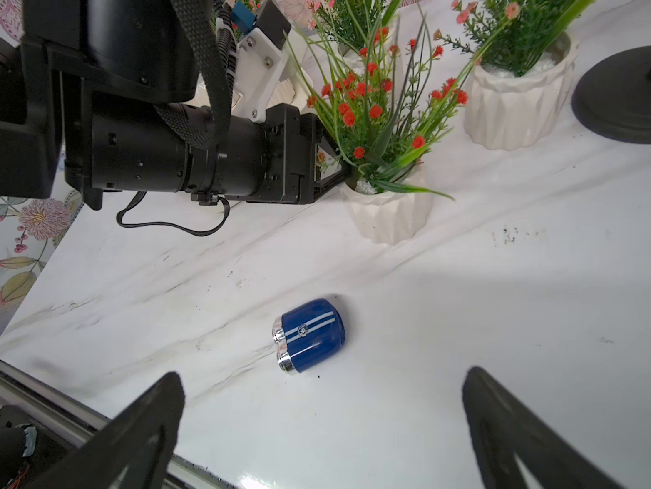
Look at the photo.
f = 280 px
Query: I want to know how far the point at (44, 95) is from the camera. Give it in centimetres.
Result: That's 11.6 centimetres.
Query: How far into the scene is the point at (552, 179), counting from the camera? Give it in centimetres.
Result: The depth is 28.5 centimetres.
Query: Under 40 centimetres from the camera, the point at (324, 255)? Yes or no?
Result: yes
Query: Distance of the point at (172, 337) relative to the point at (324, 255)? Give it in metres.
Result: About 0.227 metres.
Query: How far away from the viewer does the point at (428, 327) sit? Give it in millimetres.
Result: It's roughly 268 millimetres from the lens.
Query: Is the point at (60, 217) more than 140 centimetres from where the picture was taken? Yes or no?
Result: no
